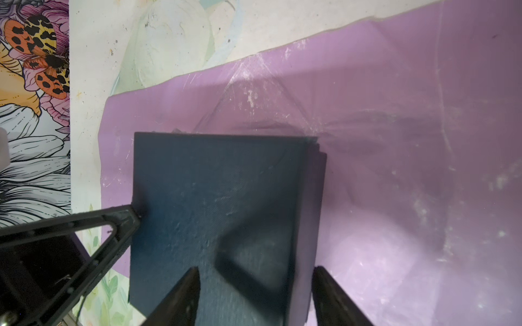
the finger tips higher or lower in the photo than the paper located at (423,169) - lower
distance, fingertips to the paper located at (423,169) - 122 millimetres
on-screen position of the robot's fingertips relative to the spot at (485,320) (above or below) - above
